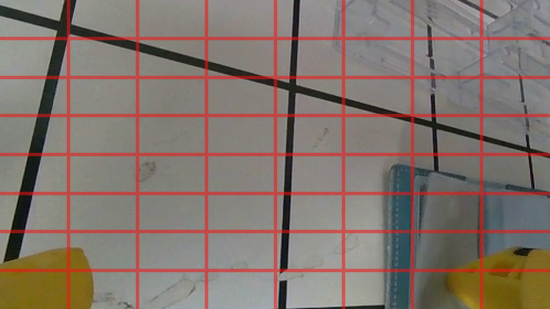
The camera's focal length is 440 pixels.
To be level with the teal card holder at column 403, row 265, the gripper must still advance 9.2 cm.
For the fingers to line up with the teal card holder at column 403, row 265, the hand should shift 5.1 cm to the right.
